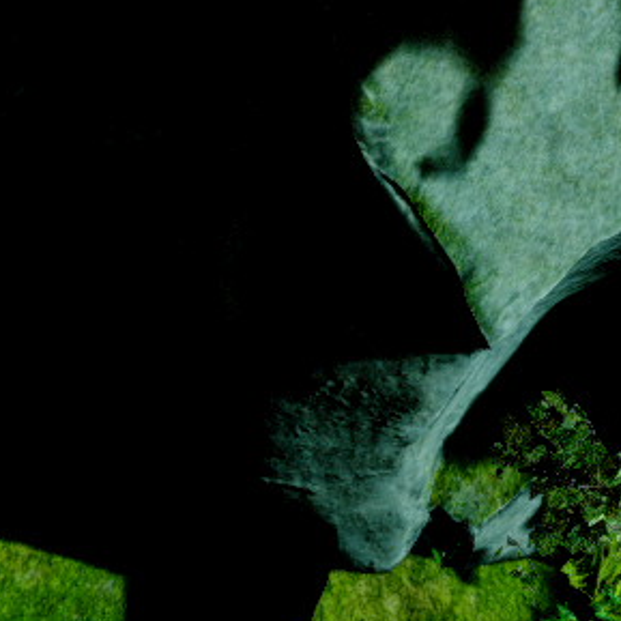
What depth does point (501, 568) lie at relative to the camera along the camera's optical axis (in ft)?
13.2

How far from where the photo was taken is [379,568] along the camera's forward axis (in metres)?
3.86

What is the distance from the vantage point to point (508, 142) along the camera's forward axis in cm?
214

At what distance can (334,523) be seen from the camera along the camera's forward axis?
367cm

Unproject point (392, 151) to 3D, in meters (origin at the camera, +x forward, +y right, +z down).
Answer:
(2.00, 0.25, -0.48)

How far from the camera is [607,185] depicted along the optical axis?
2.37 metres

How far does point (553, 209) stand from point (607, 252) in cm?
61

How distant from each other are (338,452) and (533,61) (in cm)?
197

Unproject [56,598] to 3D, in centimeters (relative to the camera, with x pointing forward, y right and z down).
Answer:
(440, -132, 156)

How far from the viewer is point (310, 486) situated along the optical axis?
346 centimetres

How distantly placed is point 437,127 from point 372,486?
199 centimetres

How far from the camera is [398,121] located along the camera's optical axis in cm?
198

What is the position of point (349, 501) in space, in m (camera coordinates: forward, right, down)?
(3.54, 0.23, 0.92)

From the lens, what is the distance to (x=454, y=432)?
3721 millimetres

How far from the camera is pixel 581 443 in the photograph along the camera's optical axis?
3360mm

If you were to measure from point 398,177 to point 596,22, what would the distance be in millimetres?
879
